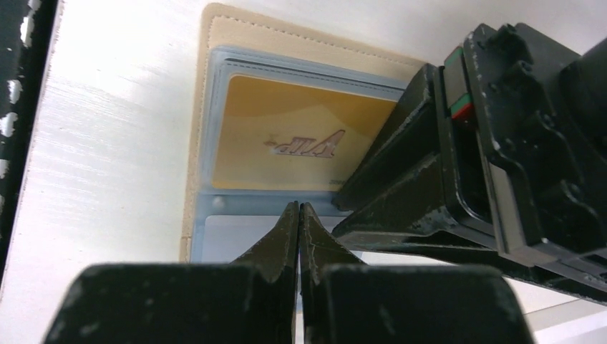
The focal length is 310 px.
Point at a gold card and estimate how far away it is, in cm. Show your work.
Position in the image: (300, 129)
Opposite edges: (220, 130), (364, 154)
Size in the image = sqrt((364 - 220)^2 + (154 - 130)^2) = 146 px
True size: about 6.6 cm
Depth = focal length * true size / size in the image = 310 * 6.6 / 146 = 14.0 cm
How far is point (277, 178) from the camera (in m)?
0.14
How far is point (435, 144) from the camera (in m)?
0.11
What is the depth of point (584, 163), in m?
0.07
